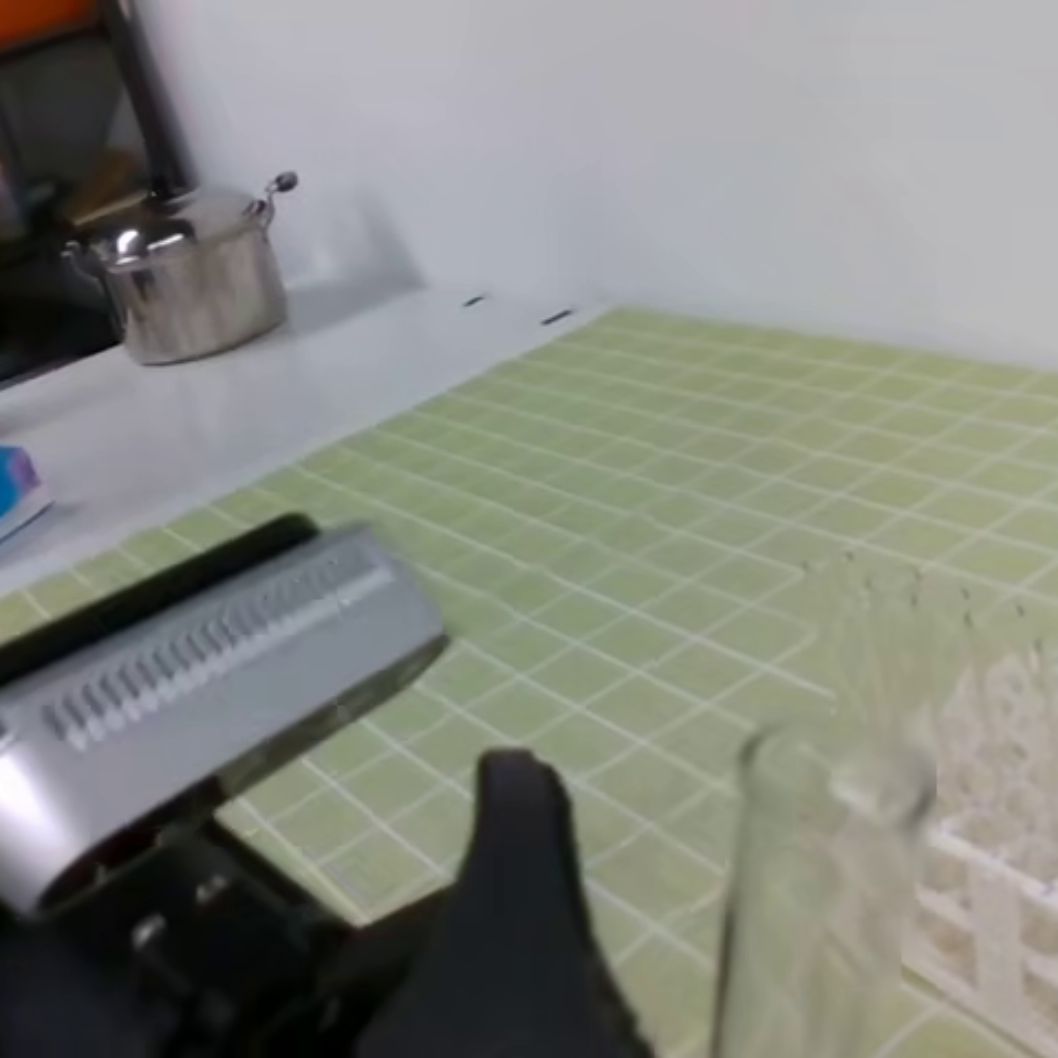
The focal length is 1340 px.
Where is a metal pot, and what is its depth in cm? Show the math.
Location: (188, 270)
Opposite edges: (179, 196), (207, 354)
Size in pixels = √((207 - 179)² + (354 - 196)²) = 160 px
Physical size ≈ 17.6 cm
Distance from the camera = focal length × physical size / size in pixels = 1340 × 17.6 / 160 = 147.4 cm
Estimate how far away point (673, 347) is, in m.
1.09
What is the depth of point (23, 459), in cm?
113.2
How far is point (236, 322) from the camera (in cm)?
147.1
